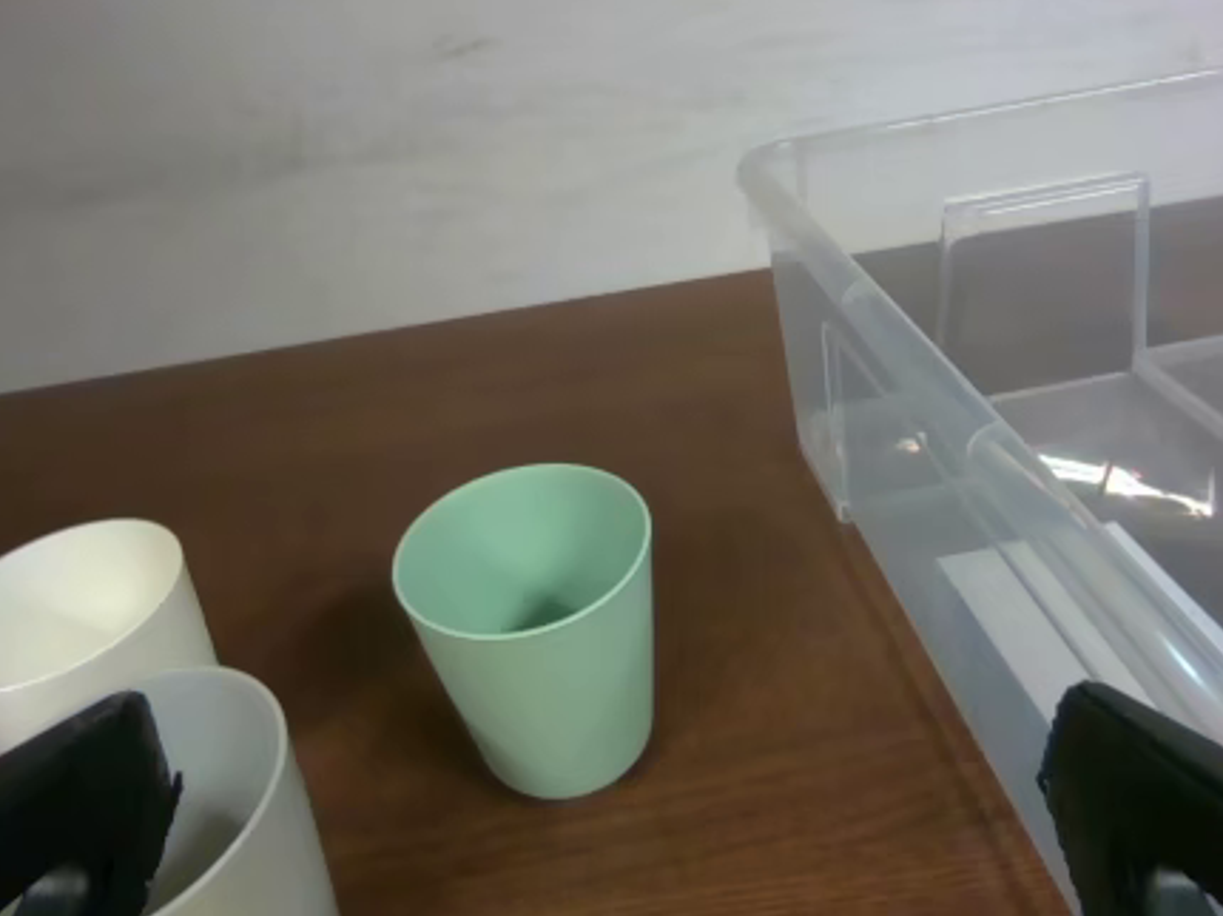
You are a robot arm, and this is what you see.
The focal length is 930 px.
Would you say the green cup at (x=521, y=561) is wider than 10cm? no
